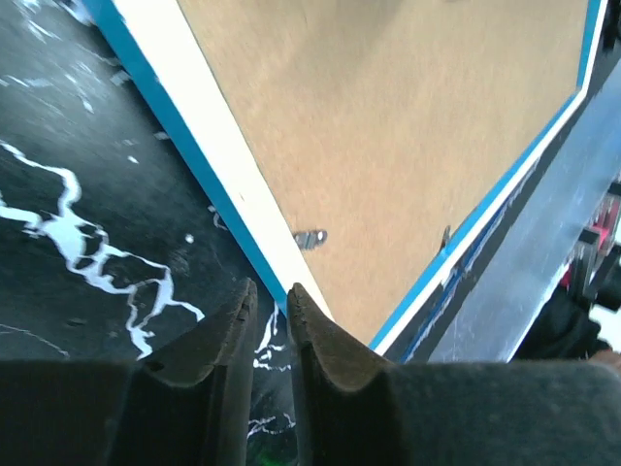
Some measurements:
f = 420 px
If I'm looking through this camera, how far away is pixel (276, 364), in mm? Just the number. 234
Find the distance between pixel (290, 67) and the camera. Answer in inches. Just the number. 5.6
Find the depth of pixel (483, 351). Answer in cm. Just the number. 60.9
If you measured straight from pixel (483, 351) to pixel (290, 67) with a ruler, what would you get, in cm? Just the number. 57.5
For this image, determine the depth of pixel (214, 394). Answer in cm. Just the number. 6.6
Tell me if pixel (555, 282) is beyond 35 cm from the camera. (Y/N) Y
